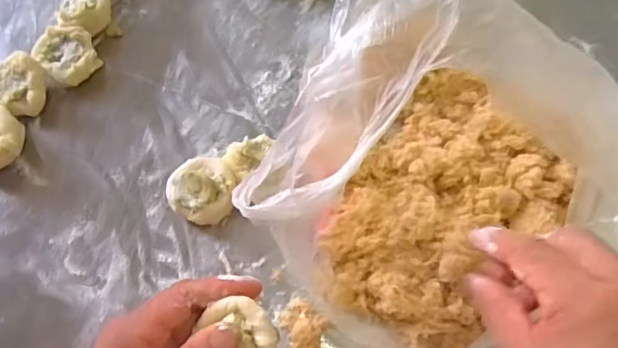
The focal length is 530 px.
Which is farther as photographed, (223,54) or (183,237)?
(223,54)

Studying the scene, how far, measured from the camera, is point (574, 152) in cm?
33.4

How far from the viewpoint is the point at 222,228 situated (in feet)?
1.305

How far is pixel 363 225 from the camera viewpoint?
375mm

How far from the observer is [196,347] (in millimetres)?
292

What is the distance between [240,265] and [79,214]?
0.424 ft

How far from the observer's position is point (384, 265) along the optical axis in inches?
14.55

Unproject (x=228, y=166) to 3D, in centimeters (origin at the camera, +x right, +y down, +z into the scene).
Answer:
(-6.1, -0.5, 39.0)

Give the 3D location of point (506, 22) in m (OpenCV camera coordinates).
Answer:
(0.111, -0.087, 0.333)

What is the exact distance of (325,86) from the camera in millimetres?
341

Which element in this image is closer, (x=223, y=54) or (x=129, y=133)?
(x=129, y=133)

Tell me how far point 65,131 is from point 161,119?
0.260 feet

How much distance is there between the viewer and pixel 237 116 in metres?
0.438

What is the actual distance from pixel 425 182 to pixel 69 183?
0.267 m

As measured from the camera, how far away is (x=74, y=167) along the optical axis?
39.3 cm

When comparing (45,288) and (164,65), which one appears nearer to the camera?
(45,288)

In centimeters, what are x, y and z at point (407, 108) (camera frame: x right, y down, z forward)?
(7.5, -5.2, 44.4)

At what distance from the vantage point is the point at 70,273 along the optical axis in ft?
1.202

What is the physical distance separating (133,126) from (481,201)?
269 mm

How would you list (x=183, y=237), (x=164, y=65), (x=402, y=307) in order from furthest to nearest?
(x=164, y=65) > (x=183, y=237) > (x=402, y=307)

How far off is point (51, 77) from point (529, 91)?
341 mm

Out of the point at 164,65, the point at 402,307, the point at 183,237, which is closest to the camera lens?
the point at 402,307

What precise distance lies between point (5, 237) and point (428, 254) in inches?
11.99
